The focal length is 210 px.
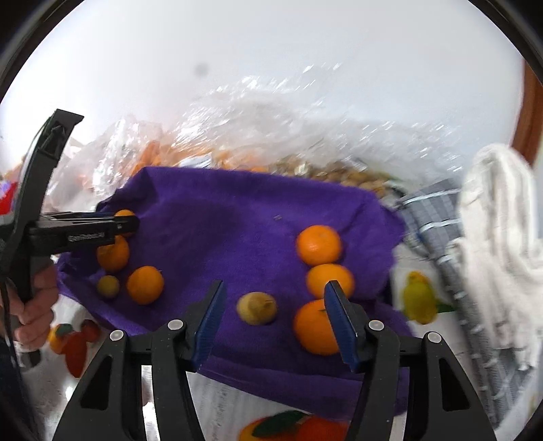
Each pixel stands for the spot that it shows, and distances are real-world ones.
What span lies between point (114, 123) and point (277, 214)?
0.341 meters

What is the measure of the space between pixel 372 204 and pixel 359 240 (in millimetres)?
45

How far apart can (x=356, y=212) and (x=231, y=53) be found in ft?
0.989

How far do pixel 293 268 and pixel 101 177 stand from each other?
34.9 cm

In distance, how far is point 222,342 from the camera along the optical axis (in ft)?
0.462

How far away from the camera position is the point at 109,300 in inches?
5.82

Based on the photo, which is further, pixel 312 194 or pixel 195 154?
pixel 195 154

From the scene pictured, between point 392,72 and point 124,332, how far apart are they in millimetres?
404

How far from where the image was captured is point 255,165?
0.255 m

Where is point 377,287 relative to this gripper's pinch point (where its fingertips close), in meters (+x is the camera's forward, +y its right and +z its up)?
(0.024, 0.082, -0.009)

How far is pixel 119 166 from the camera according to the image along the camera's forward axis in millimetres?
257

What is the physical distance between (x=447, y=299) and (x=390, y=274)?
0.102 meters

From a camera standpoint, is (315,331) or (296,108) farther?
(296,108)

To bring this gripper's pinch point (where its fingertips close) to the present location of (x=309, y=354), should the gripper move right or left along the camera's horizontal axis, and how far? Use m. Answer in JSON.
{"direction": "right", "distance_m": 0.024}

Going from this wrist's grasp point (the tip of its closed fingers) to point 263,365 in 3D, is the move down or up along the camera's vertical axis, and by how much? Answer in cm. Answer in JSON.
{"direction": "down", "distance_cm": 6.1}

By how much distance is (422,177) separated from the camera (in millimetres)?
242

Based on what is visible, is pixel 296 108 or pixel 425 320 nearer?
pixel 425 320

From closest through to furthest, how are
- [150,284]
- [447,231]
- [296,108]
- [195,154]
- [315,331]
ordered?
[315,331], [150,284], [447,231], [296,108], [195,154]

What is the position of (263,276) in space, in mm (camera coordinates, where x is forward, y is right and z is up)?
(183, -11, -41)

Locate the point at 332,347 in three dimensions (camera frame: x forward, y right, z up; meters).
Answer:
(0.120, 0.037, -0.077)

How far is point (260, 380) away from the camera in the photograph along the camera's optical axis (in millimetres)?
100

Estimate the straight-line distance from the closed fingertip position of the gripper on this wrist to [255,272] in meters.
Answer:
0.061

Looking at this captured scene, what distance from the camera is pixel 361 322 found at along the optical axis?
75 millimetres

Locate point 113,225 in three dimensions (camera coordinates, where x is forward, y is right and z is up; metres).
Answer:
(0.134, -0.134, 0.005)

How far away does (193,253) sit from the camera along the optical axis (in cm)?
20.0

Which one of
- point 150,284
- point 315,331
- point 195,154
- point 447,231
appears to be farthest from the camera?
point 195,154

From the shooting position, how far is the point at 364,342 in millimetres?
66
